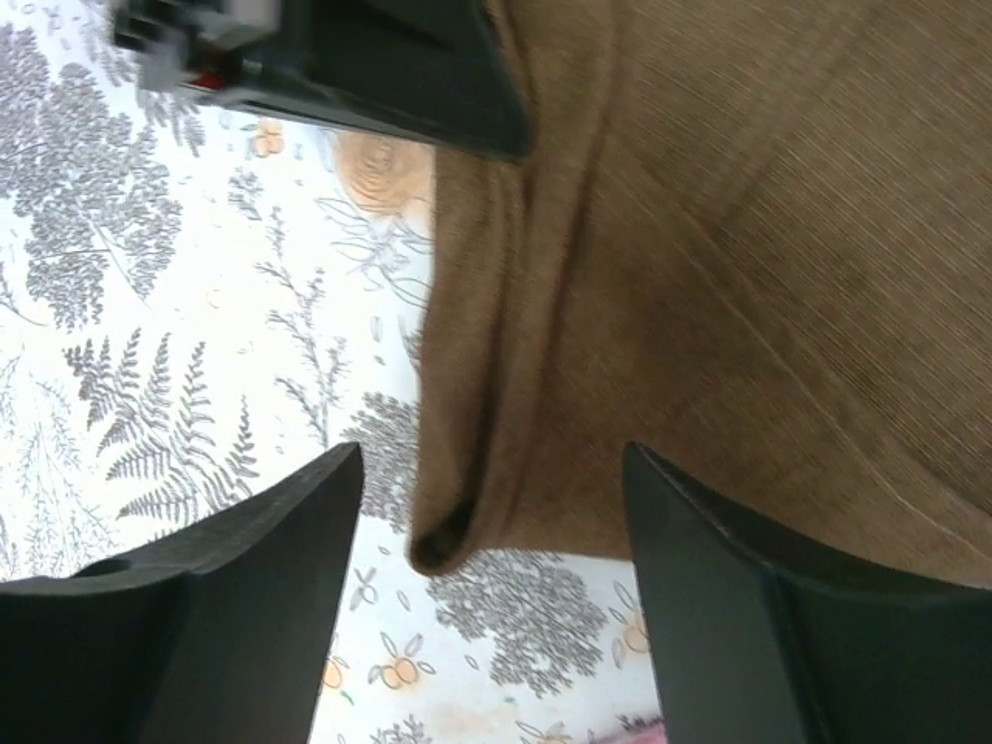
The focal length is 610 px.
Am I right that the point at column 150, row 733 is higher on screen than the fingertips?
No.
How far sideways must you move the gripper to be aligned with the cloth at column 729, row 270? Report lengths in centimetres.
From here, 6.7 cm to the right.
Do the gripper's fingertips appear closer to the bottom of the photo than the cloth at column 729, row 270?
Yes.
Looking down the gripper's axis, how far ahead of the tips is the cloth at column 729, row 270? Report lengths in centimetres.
Around 5.3 cm to go.
